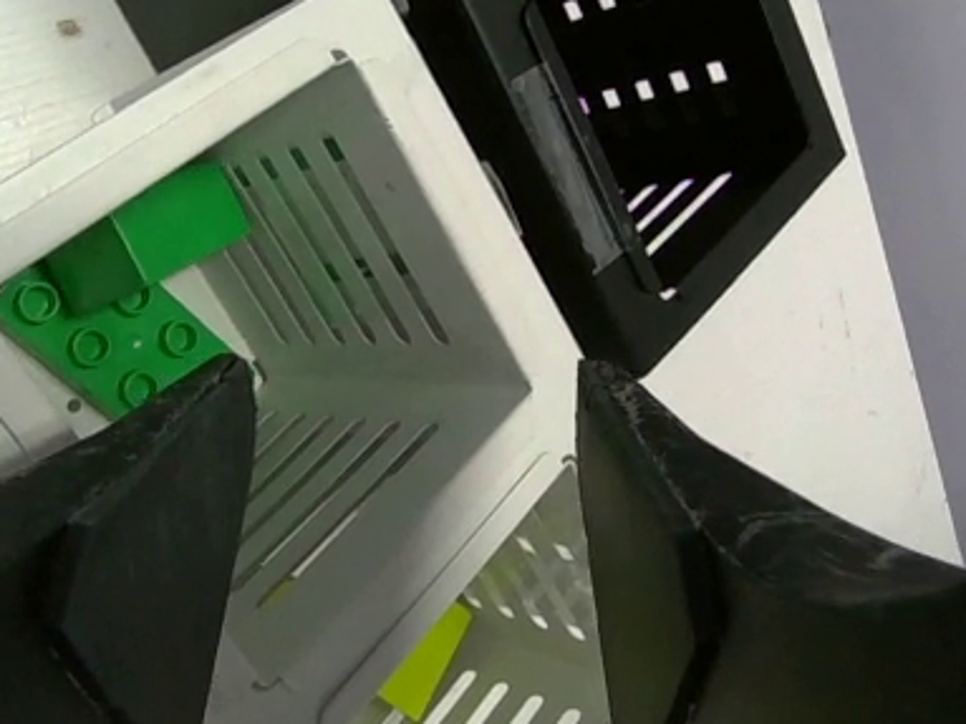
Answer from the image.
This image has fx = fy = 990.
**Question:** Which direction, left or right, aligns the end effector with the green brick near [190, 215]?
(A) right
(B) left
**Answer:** B

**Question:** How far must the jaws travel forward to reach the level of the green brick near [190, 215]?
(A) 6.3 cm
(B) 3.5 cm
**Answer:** A

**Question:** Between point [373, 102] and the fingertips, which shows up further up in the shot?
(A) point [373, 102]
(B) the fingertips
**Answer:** A

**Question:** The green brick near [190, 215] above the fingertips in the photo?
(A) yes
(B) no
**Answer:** A

